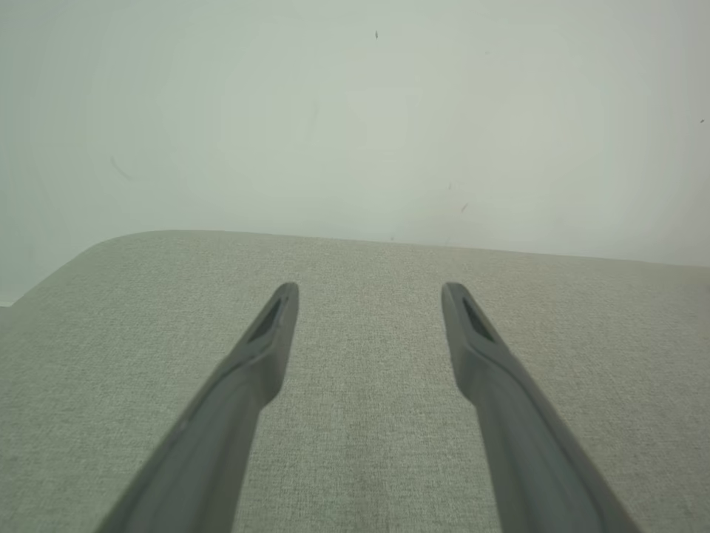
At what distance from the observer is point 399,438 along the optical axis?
0.682ft

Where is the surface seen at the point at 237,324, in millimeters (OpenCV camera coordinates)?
(-91, 45, 281)

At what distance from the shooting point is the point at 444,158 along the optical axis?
56.2 cm

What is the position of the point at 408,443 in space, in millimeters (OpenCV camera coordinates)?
(30, 101, 205)

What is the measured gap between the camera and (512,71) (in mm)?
503

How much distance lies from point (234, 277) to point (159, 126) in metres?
0.343

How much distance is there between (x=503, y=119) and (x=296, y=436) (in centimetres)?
52.7

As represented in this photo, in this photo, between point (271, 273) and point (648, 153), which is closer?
point (271, 273)

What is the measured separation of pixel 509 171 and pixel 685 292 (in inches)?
11.40

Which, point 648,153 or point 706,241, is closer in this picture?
point 648,153

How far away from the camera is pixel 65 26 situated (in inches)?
18.30

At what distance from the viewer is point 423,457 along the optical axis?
200mm

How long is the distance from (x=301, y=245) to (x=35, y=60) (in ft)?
1.566

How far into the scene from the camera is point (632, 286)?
38.6 cm

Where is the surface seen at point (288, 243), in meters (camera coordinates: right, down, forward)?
(-0.077, -0.026, 0.414)

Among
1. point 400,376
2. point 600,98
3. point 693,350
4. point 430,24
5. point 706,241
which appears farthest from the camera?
point 706,241

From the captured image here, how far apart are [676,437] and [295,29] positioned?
0.578 meters

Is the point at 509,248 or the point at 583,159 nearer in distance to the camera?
the point at 583,159

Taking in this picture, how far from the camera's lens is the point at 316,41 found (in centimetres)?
48.2

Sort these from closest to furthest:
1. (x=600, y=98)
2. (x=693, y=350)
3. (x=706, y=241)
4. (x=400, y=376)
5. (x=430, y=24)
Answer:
(x=400, y=376) → (x=693, y=350) → (x=430, y=24) → (x=600, y=98) → (x=706, y=241)

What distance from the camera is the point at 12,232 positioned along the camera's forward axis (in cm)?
60.5

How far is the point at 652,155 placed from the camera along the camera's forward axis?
1.849ft

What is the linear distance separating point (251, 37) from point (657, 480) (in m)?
0.607
